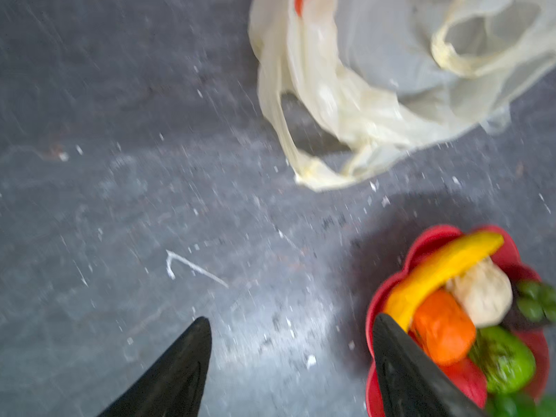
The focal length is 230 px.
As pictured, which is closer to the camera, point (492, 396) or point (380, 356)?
point (380, 356)

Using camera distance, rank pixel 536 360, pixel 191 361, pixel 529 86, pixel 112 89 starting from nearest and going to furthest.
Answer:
pixel 191 361, pixel 112 89, pixel 536 360, pixel 529 86

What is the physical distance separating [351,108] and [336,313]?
0.214m

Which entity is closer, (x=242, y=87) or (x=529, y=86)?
(x=242, y=87)

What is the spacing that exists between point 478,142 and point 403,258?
19.3 cm

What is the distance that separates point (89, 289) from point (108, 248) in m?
0.039

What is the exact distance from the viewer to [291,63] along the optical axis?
0.551 feet

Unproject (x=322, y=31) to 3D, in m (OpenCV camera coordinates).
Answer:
(0.034, -0.125, 0.170)

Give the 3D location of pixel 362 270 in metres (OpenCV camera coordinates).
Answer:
(0.104, 0.070, 0.283)

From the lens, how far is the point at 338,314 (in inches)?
10.98

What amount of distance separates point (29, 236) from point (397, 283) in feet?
1.182

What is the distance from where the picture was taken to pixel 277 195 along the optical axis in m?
0.265

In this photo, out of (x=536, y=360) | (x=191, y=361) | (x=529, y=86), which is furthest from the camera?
(x=529, y=86)

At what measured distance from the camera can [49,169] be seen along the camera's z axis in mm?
231

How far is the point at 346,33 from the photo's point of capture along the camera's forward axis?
0.274 m

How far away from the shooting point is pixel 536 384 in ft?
0.883

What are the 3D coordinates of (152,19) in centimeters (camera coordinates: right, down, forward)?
(-12.8, -18.1, 24.1)

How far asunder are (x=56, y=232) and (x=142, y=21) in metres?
0.210

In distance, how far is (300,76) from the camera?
0.174 metres

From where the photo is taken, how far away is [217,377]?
10.17 inches

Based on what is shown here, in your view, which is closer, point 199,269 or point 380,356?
point 380,356

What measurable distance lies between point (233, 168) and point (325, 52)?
0.452 feet

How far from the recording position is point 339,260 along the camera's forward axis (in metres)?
0.278
